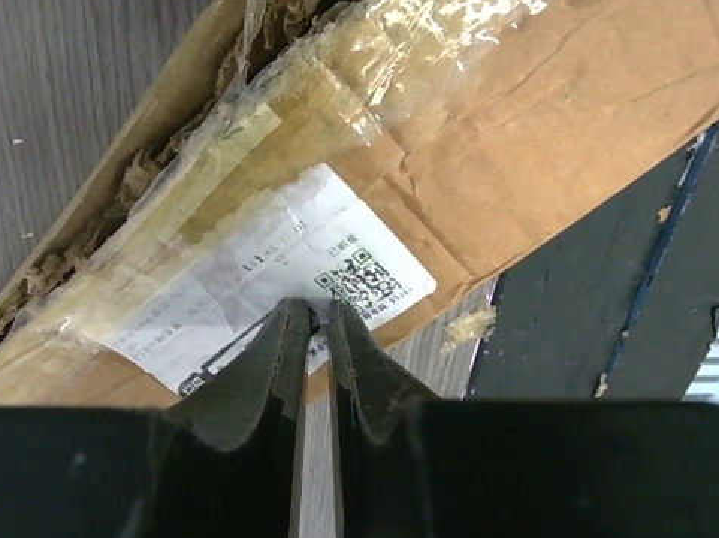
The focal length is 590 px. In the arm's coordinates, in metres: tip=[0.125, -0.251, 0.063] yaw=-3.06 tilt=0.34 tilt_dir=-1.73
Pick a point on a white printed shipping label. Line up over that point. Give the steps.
White printed shipping label: pixel (314, 244)
Where the gripper would land: (301, 205)
Error right in the image ~ 0.000 m
Error up in the image ~ 0.024 m, ignoring height (the point only appears below the landing spot because of the viewpoint)
Image right, in the arm's axes = (cos(yaw), sin(yaw)) = (cos(-3.06), sin(-3.06)) = (-0.997, -0.082)
Image up, in the arm's axes = (-sin(yaw), cos(yaw)) = (0.082, -0.997)
Move = error right * image right + error up * image up = 0.000 * (-0.997, -0.082) + 0.024 * (0.082, -0.997) = (0.002, -0.024) m
Target = tip + move = (0.125, -0.251) + (0.002, -0.024) = (0.127, -0.275) m
Distance to move = sqrt(0.002**2 + (-0.024)**2) = 0.024 m
Lined up before the move (within 0.02 m)? 0.024 >= 0.02, so no
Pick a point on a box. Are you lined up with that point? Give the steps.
Box: pixel (440, 120)
Where the gripper would land: (301, 205)
Error right in the image ~ 0.026 m
Error up in the image ~ 0.051 m
Image right, in the arm's axes = (cos(yaw), sin(yaw)) = (cos(-3.06), sin(-3.06)) = (-0.997, -0.082)
Image up, in the arm's axes = (-sin(yaw), cos(yaw)) = (0.082, -0.997)
Move = error right * image right + error up * image up = 0.026 * (-0.997, -0.082) + 0.051 * (0.082, -0.997) = (-0.022, -0.053) m
Target = tip + move = (0.125, -0.251) + (-0.022, -0.053) = (0.103, -0.304) m
Distance to move = sqrt((-0.022)**2 + (-0.053)**2) = 0.057 m
Lined up (within 0.02 m)? 0.057 >= 0.02, so no
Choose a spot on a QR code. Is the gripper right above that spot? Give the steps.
QR code: pixel (358, 281)
Where the gripper would land: (301, 205)
Error right in the image ~ 0.010 m
Error up in the image ~ 0.013 m, ignoring height (the point only appears below the landing spot because of the viewpoint)
Image right, in the arm's axes = (cos(yaw), sin(yaw)) = (cos(-3.06), sin(-3.06)) = (-0.997, -0.082)
Image up, in the arm's axes = (-sin(yaw), cos(yaw)) = (0.082, -0.997)
Move = error right * image right + error up * image up = 0.010 * (-0.997, -0.082) + 0.013 * (0.082, -0.997) = (-0.009, -0.014) m
Target = tip + move = (0.125, -0.251) + (-0.009, -0.014) = (0.116, -0.265) m
Distance to move = sqrt((-0.009)**2 + (-0.014)**2) = 0.017 m
Lined up (within 0.02 m)? 0.017 < 0.02, so yes
